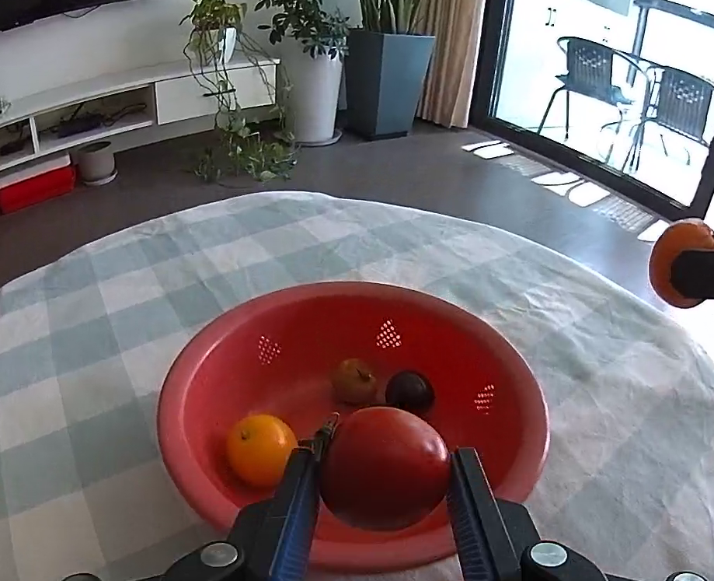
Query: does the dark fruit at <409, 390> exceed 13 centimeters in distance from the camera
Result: yes
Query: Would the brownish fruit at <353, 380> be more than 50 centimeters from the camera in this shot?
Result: no
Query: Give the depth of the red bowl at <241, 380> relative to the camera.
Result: Maybe 28 centimeters.
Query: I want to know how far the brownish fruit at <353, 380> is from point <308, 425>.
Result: Close to 4 centimeters.
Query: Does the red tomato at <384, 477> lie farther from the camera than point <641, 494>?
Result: no
